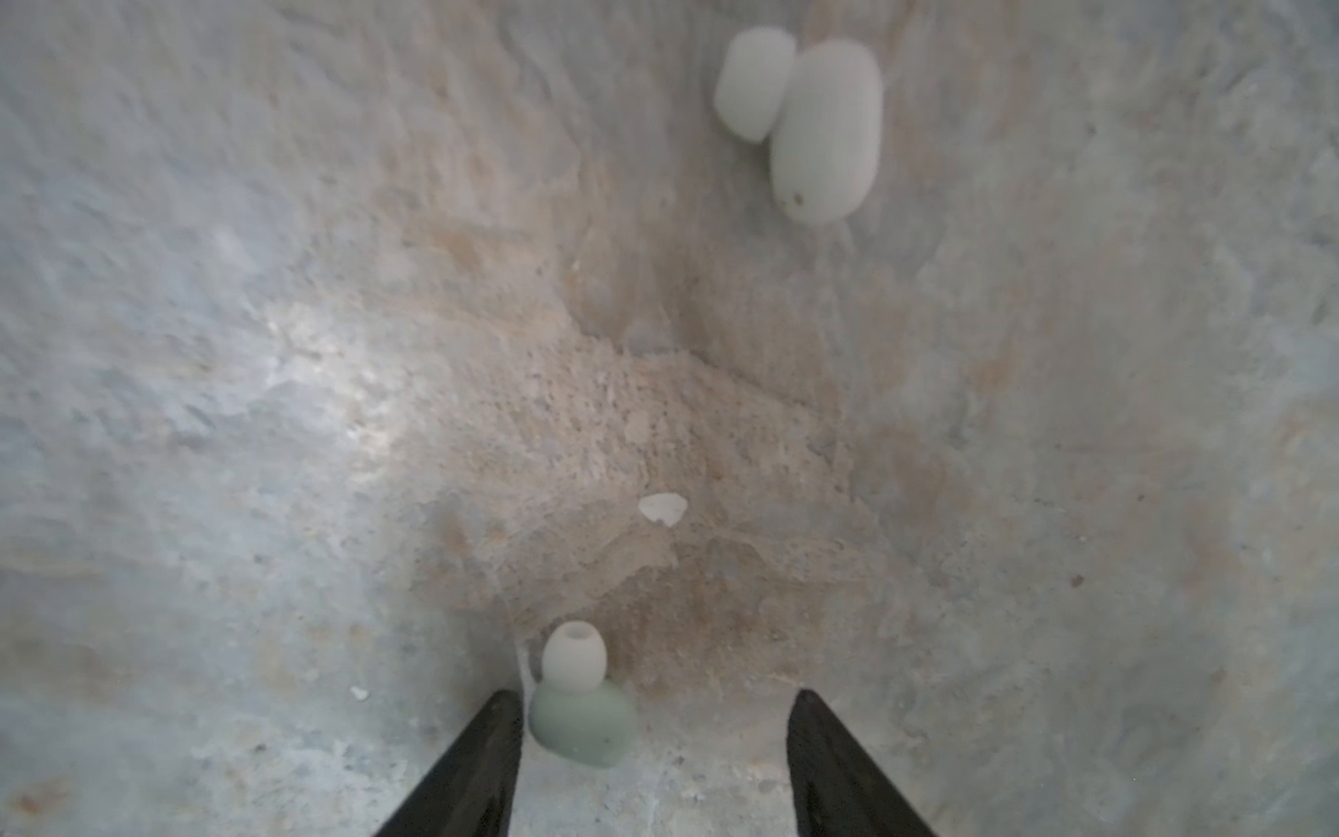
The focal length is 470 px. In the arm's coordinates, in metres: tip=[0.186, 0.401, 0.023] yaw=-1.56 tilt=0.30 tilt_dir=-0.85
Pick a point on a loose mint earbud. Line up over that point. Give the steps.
Loose mint earbud: pixel (580, 715)
Going straight down, the gripper lands at: (643, 682)
Offset right in the picture ≈ -0.014 m
Offset up in the picture ≈ 0.000 m
Picture right, in the arm's axes = (cos(yaw), sin(yaw)) = (cos(-1.56), sin(-1.56)) = (0.011, -1.000)
Picture up, in the arm's axes = (-sin(yaw), cos(yaw)) = (1.000, 0.011)
Move = offset right · picture right + offset up · picture up = -0.014 · (0.011, -1.000) + 0.000 · (1.000, 0.011) = (0.000, 0.014) m
New position = tip + move = (0.186, 0.401) + (0.000, 0.014) = (0.186, 0.415) m
Distance to move = √(0.000² + 0.014²) = 0.014 m
Lined up before moving (within 0.02 m)? 0.014 < 0.02, so yes
